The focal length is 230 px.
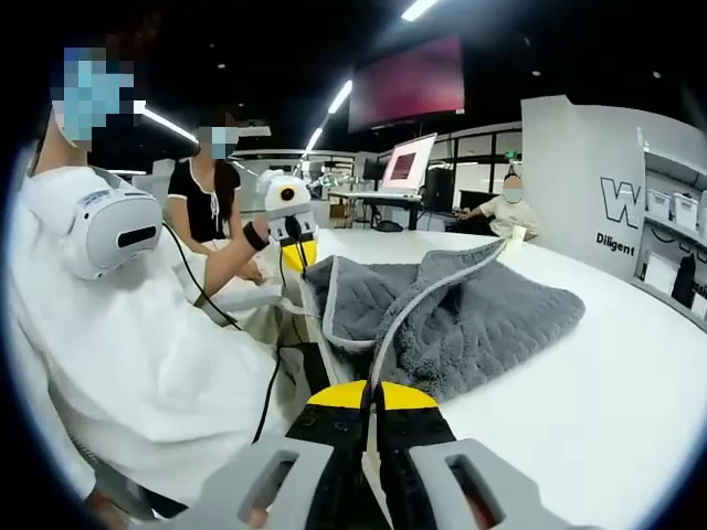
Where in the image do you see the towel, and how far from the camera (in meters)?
(485, 320), 0.182 meters

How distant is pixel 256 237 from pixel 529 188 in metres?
2.94

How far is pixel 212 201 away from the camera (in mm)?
763

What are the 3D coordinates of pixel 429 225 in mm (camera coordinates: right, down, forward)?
(681, -546, 2420)

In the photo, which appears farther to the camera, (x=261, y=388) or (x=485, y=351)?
(x=261, y=388)

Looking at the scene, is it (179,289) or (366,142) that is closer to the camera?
(179,289)

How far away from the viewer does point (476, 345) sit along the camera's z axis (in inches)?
5.92

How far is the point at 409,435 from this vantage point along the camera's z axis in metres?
0.07

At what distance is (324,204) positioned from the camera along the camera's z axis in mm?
3974

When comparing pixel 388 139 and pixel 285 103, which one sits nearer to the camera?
pixel 285 103

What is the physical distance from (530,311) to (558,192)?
2.73 m

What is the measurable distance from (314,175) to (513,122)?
4740 millimetres

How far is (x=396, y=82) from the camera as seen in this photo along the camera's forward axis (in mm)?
668

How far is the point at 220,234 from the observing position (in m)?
0.85

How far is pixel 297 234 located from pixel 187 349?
0.779 feet

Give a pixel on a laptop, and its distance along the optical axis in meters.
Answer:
(408, 166), 0.813 meters

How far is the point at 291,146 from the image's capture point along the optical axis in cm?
552.4

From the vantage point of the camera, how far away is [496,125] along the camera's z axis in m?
2.99

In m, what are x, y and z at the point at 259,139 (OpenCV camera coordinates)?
(-2.695, -3.448, 4.698)
